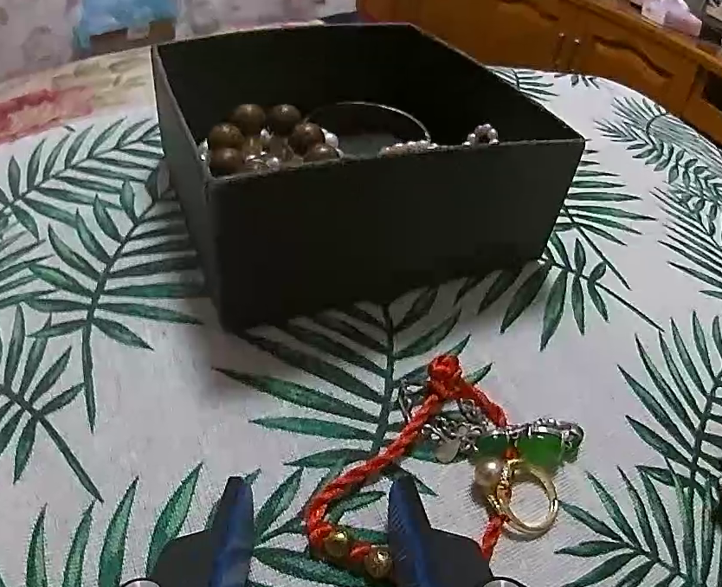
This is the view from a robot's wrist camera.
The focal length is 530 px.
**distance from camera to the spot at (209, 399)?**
roughly 14.4 cm

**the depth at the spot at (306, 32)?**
roughly 22.6 cm

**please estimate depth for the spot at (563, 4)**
roughly 128.2 cm

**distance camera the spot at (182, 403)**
roughly 14.2 cm

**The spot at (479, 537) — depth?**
roughly 12.3 cm

